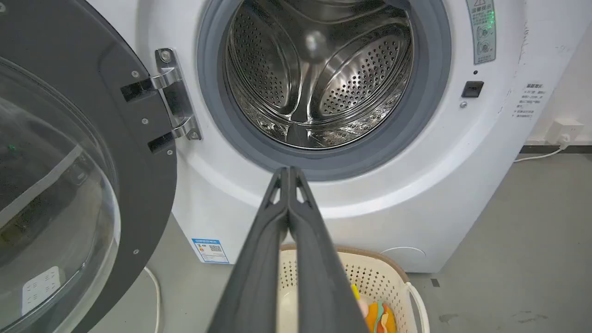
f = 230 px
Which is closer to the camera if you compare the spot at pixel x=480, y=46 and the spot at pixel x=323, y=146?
spot at pixel x=480, y=46
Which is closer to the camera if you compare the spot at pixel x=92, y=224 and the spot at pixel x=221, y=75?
spot at pixel x=92, y=224
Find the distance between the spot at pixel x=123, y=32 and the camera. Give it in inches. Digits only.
10.7
